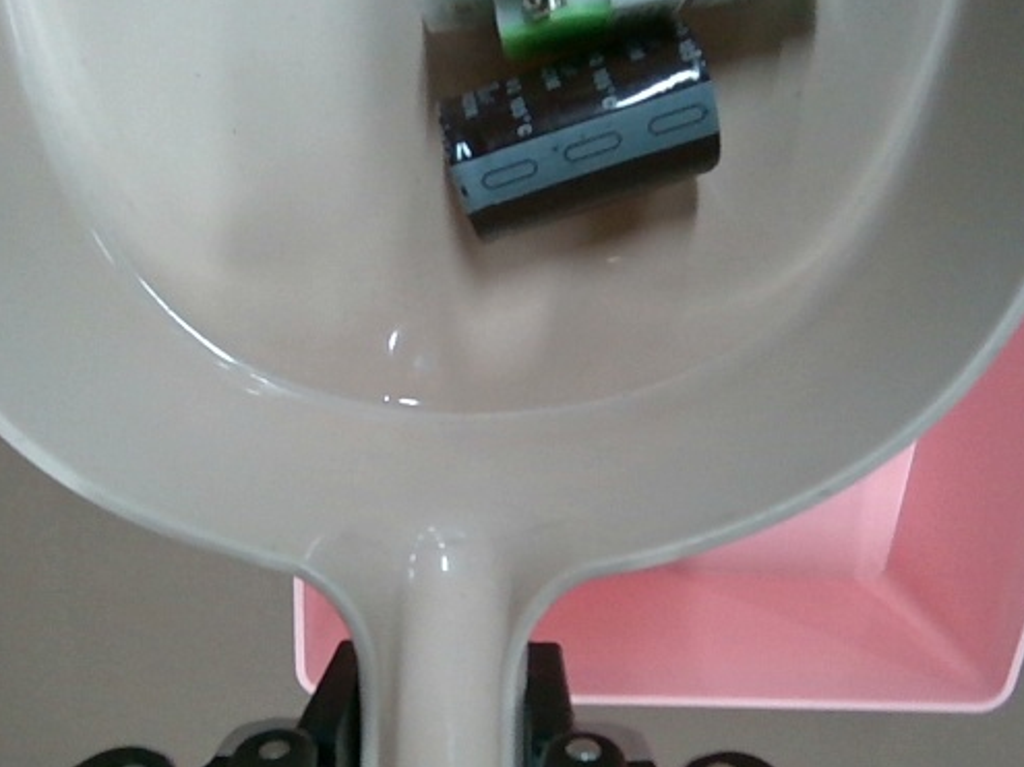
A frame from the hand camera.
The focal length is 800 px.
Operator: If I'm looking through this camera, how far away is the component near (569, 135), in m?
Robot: 0.178 metres
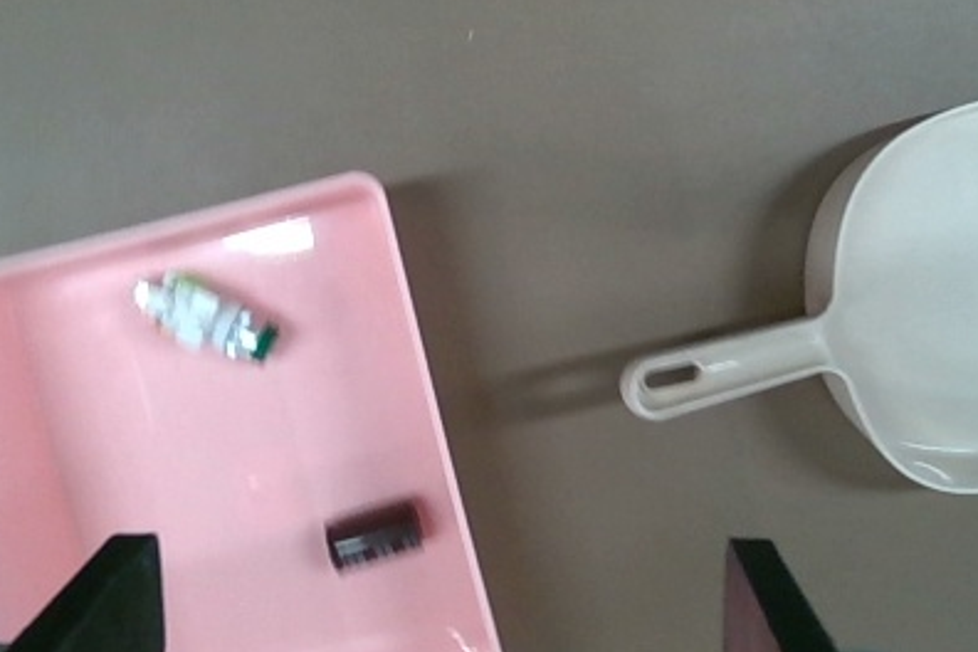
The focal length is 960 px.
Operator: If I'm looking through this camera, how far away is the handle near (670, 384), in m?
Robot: 0.542 metres
